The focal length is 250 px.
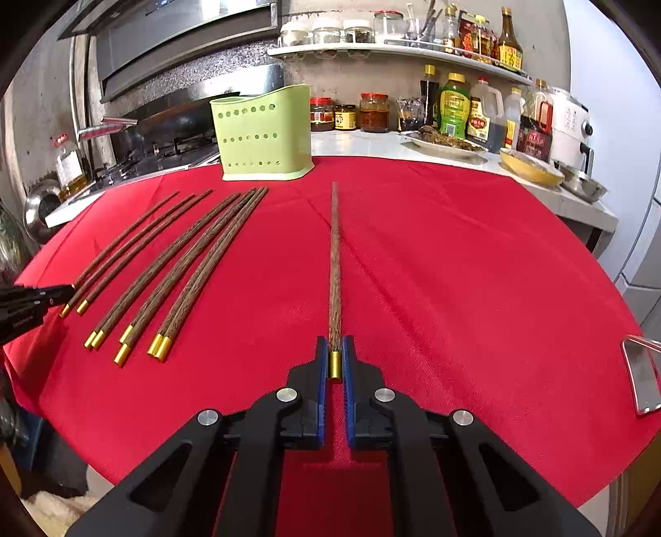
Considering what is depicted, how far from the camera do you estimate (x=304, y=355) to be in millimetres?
134

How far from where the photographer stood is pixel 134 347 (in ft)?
0.43

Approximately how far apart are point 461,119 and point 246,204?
2.423ft

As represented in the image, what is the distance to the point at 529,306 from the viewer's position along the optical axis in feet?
0.50

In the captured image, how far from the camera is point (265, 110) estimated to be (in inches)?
10.66

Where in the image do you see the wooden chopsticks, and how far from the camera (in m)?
[173, 269], 0.184 m

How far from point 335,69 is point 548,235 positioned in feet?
2.56

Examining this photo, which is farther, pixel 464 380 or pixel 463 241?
pixel 463 241

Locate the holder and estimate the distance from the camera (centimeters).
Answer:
(264, 132), 29.4 centimeters

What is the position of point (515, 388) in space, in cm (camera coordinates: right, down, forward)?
(10.3, 6.0, 10.8)

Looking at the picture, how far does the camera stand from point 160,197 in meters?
0.34

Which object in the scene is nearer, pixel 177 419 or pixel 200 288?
pixel 177 419

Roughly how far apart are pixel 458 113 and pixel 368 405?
85.8cm

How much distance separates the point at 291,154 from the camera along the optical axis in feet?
1.04

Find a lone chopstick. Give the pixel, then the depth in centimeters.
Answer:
(334, 264), 18.6 centimeters

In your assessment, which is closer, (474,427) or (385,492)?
(474,427)

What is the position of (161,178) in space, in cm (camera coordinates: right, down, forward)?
(-37.4, -22.5, 42.8)

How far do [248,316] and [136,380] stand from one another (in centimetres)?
8.9

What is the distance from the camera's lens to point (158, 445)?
87 mm

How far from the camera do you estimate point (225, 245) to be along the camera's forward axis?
0.684ft
